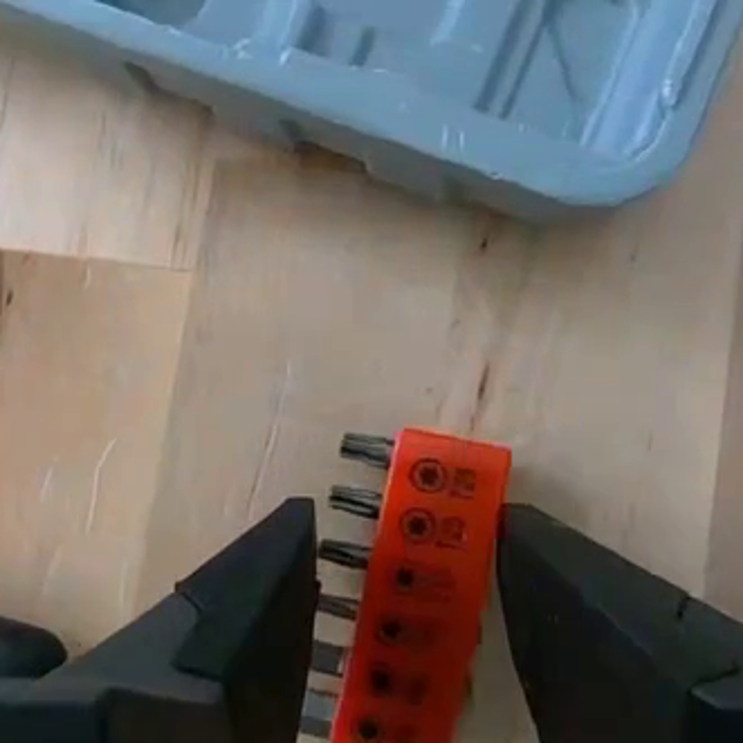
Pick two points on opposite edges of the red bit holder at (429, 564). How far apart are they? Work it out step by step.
Real size ≈ 1.7 cm
Edge pixels: (365, 594), (479, 618)
Apparent size = √((479 − 365)² + (618 − 594)²) = 116 px
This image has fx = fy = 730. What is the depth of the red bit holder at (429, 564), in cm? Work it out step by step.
Distance from the camera = focal length × real size / apparent size = 730 × 1.7 / 116 = 10.7 cm
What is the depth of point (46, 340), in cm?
12.6
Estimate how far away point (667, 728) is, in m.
0.061
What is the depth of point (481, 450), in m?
0.108
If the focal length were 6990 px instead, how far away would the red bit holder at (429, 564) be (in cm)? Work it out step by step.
Distance from the camera = focal length × real size / apparent size = 6990 × 1.7 / 116 = 102.4 cm
